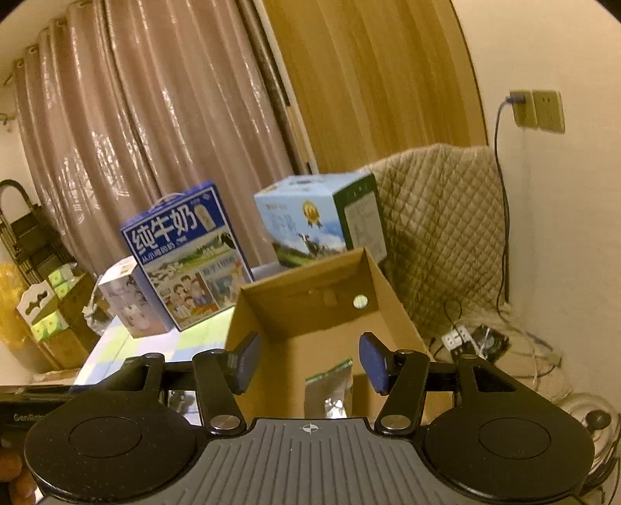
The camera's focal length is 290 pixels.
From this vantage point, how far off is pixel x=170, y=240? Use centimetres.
Maybe 55.9 centimetres.

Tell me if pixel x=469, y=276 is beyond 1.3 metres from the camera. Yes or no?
No

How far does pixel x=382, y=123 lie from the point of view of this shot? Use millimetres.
Its depth is about 641 millimetres.

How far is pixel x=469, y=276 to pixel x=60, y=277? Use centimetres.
Looks like 191.1 centimetres.

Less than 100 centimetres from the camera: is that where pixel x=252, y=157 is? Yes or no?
No

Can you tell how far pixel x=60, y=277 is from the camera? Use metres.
I'd estimate 1.193 metres.

